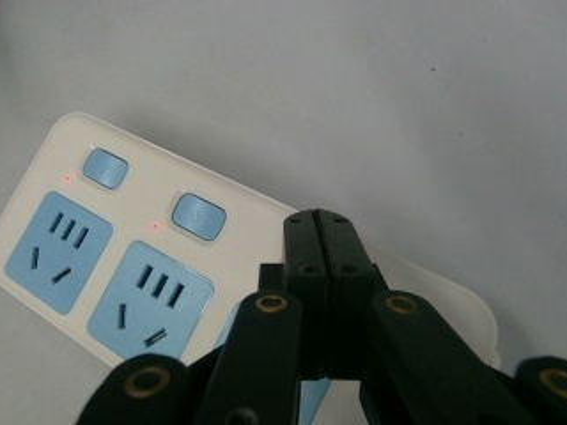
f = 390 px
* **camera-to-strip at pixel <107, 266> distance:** 5.0 in
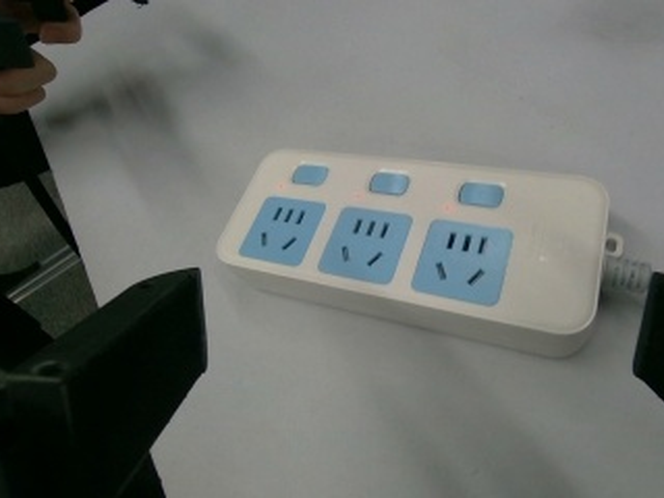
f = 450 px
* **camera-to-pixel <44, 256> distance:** 53.0 in
